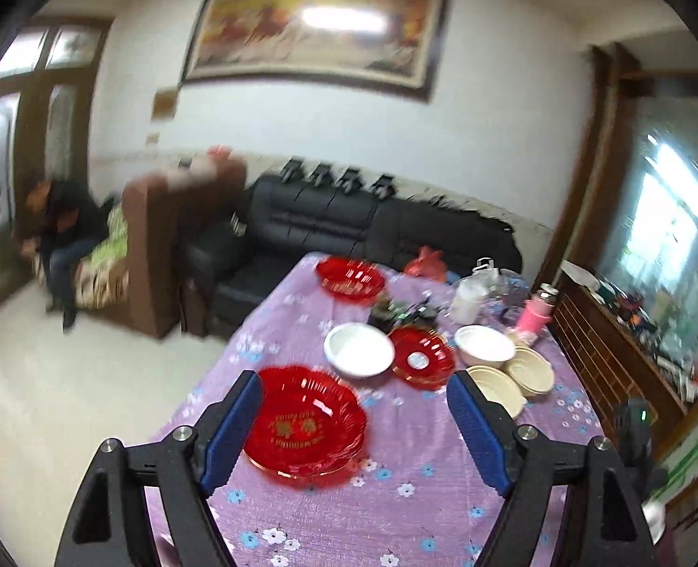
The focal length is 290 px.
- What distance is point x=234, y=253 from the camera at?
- Depth: 143.4 centimetres.
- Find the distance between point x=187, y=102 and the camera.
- Looks like 159.0 centimetres.
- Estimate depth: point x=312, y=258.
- Estimated at 90.6 centimetres.
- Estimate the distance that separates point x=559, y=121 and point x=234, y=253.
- I'd say 229.0 centimetres.
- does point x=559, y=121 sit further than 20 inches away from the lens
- Yes
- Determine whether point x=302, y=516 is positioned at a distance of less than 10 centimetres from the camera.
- No
